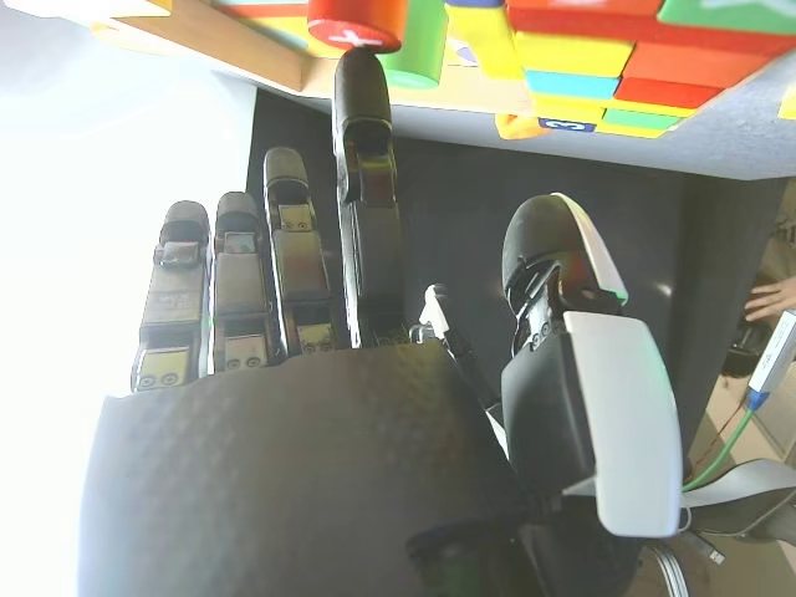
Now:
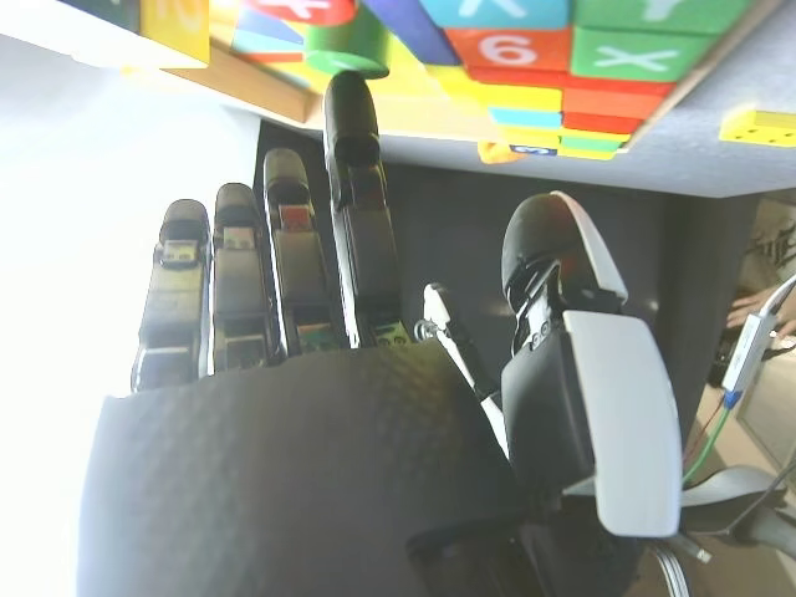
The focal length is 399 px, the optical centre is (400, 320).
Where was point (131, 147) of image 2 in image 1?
[113, 119]
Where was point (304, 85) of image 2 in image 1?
[301, 46]
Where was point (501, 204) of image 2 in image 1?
[514, 183]
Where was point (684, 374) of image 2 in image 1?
[696, 362]
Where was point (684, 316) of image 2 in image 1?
[700, 303]
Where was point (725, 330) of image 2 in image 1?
[743, 319]
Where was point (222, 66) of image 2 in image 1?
[203, 22]
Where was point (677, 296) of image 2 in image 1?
[693, 282]
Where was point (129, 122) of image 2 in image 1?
[111, 91]
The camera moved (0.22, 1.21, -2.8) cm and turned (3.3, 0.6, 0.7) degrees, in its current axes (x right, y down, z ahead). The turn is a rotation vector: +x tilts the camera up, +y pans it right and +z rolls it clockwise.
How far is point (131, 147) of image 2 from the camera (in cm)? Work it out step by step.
Same point in image 1: (113, 119)
Lens distortion: too large to triangulate
Depth by eye ≈ 34.8 cm
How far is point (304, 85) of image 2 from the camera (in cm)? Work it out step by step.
Same point in image 1: (301, 46)
Lens distortion: too large to triangulate
Depth by eye ≈ 27.3 cm
